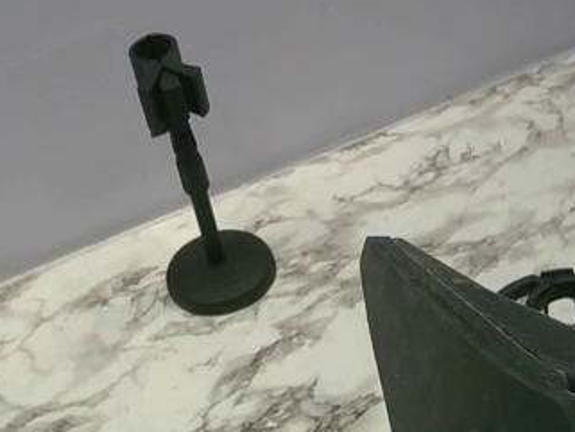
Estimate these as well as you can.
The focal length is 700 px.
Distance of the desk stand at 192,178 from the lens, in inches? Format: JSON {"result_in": 24.6}
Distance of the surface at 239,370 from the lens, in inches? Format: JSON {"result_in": 24.0}
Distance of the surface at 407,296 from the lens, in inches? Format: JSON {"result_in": 4.8}
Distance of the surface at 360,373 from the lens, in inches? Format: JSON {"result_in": 23.3}
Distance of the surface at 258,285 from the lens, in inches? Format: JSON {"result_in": 26.4}
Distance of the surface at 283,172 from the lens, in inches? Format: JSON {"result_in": 32.6}
